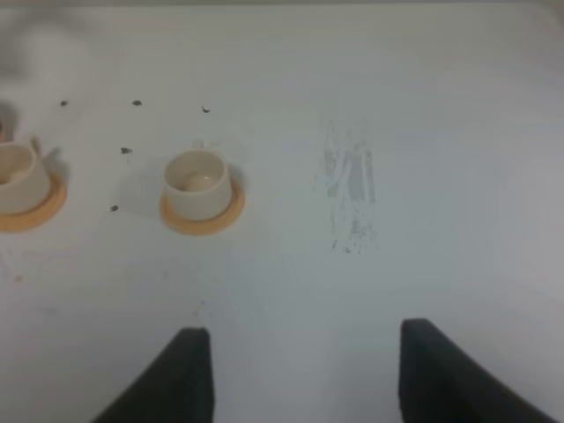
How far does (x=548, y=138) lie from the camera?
52.6 centimetres

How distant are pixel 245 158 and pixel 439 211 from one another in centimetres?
18.6

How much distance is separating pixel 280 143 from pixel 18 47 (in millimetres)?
353

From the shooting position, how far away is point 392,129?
53.6 cm

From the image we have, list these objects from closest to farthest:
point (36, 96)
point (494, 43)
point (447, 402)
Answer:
point (447, 402) → point (36, 96) → point (494, 43)

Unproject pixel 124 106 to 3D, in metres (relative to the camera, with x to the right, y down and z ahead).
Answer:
(-0.164, -0.115, 0.562)

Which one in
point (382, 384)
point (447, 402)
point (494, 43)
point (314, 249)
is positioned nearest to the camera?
point (447, 402)

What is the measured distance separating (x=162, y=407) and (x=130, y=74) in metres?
0.568

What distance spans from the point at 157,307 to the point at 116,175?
0.501ft

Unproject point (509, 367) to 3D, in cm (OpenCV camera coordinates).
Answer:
(15.8, 10.5, 36.8)

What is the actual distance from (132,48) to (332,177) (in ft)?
1.019

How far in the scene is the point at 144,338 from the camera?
38.7 cm

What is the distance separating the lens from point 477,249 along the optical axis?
43.6 cm

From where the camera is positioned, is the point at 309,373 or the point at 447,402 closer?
the point at 447,402

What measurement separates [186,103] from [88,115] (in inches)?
3.95

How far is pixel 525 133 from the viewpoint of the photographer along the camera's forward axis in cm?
53.1

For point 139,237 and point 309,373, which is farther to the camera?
point 139,237

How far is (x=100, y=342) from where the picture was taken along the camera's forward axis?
38.5 cm

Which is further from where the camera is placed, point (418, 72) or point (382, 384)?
point (418, 72)

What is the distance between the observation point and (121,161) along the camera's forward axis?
0.508 meters

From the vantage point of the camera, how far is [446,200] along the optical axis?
473mm

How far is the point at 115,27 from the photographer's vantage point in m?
0.664

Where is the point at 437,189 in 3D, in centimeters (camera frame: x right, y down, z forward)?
(14.2, -2.3, 48.1)
